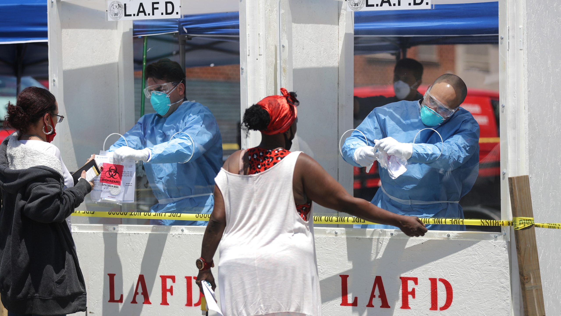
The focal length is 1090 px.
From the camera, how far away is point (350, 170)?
291 inches

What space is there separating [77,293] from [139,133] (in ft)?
8.78

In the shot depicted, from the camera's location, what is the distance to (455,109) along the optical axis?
21.4 ft

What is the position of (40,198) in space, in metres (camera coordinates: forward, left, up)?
(4.91, 1.09, -0.18)

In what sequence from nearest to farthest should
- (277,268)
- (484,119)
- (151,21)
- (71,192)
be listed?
(277,268), (71,192), (484,119), (151,21)

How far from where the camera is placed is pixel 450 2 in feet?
23.5

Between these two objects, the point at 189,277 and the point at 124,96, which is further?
the point at 124,96

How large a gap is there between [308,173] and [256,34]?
272 cm

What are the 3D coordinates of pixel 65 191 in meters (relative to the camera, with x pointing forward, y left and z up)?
(5.22, 1.03, -0.16)

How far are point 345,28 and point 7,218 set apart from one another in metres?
3.19

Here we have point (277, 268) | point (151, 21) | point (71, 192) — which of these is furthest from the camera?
point (151, 21)

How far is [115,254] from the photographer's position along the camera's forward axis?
23.7ft

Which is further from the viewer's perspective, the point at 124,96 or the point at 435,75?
the point at 124,96

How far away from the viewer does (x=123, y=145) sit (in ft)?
24.7

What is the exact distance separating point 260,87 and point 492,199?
161 cm

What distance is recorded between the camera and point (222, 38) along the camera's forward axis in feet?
25.4

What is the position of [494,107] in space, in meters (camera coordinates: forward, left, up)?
(6.76, -1.33, 0.31)

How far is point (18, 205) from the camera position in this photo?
500cm

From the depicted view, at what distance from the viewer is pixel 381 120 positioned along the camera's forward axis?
23.1 feet

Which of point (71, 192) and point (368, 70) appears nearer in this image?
point (71, 192)

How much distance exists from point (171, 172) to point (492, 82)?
2.22 meters

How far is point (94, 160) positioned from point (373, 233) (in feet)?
5.55

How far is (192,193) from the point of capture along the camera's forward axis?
7.37m
